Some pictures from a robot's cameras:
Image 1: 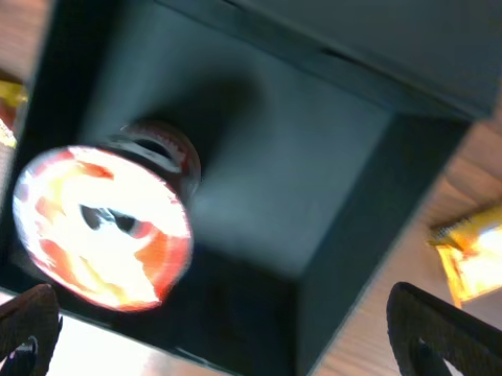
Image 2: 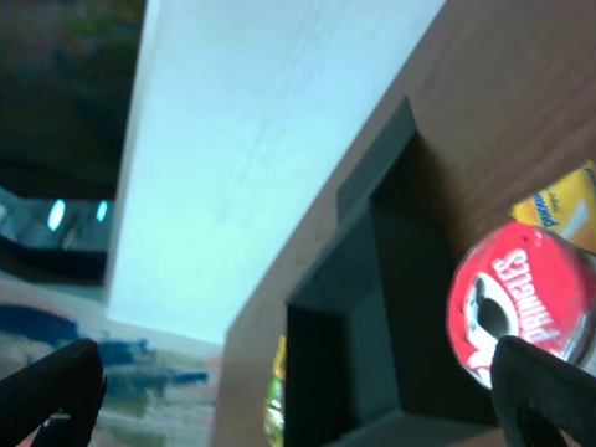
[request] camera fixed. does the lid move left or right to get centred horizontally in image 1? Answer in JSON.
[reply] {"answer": "right"}
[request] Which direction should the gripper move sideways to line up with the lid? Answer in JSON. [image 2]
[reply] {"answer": "right"}
